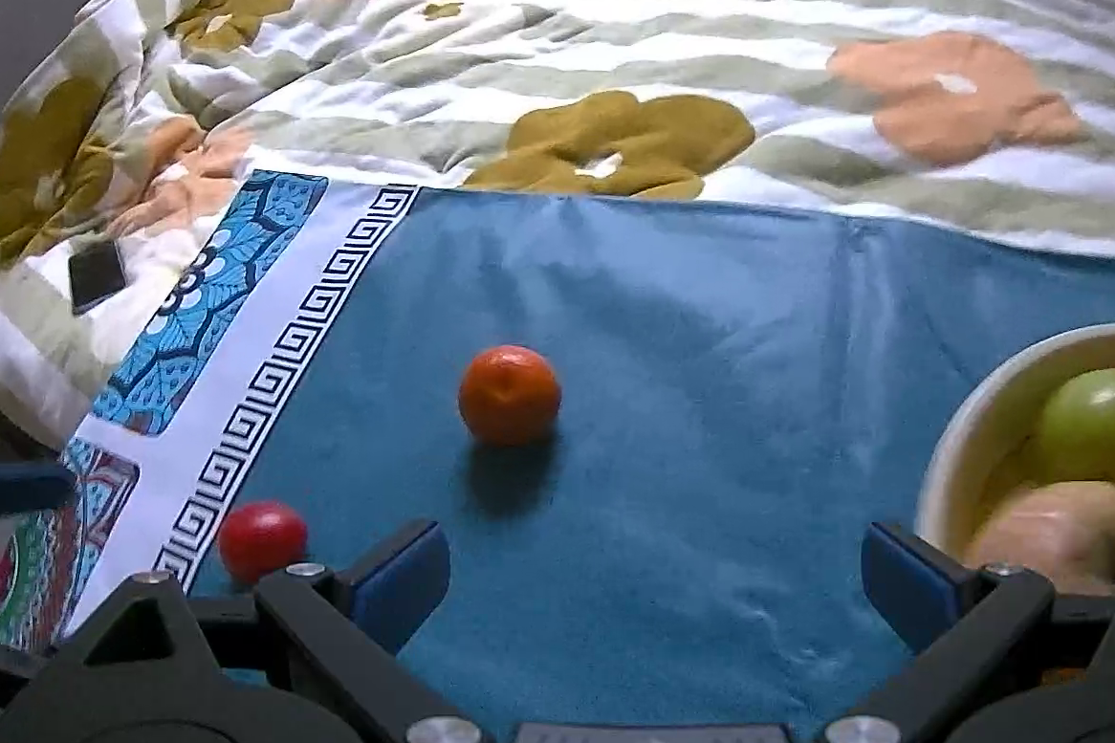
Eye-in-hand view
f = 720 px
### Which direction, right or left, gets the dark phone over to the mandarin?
right

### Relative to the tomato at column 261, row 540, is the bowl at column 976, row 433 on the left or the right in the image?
right

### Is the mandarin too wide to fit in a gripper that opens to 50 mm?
nope

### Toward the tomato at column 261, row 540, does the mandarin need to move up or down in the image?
down

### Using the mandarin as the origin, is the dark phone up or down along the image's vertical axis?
up

